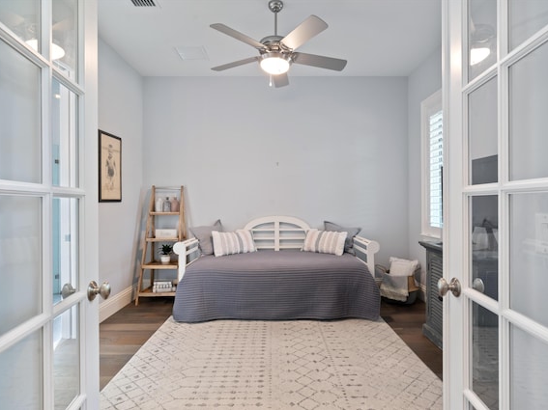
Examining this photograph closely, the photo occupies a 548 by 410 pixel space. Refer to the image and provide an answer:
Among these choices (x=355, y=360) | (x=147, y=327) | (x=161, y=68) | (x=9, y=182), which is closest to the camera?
(x=9, y=182)

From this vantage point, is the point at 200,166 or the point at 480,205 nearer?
the point at 480,205

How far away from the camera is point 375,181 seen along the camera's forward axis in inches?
170

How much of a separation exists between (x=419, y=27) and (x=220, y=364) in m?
3.31

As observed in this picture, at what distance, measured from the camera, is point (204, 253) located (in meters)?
3.83

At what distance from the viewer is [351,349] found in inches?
102

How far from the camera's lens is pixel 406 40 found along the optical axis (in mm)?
3297

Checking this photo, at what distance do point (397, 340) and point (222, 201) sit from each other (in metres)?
2.60

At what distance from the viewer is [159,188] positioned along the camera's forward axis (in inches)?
169

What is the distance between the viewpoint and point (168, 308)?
3746 mm

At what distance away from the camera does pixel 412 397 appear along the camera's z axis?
6.37 feet

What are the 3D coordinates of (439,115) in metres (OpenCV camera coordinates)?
(1.75, -0.95, 3.51)

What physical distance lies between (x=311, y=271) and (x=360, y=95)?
2.43 metres

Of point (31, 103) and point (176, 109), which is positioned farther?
point (176, 109)

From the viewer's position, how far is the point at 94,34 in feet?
3.91

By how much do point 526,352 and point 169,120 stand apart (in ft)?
14.1

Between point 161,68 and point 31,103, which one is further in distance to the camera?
point 161,68

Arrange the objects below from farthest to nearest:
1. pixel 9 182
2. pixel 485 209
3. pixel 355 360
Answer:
pixel 355 360
pixel 485 209
pixel 9 182

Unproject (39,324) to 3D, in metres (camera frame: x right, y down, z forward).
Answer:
(-0.59, 0.30, 0.86)

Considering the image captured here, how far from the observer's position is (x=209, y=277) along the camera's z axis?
3202mm

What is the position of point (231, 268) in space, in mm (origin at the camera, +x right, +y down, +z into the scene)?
(-411, 619, 3263)

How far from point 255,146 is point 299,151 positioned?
1.86 ft

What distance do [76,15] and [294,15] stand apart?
215 centimetres
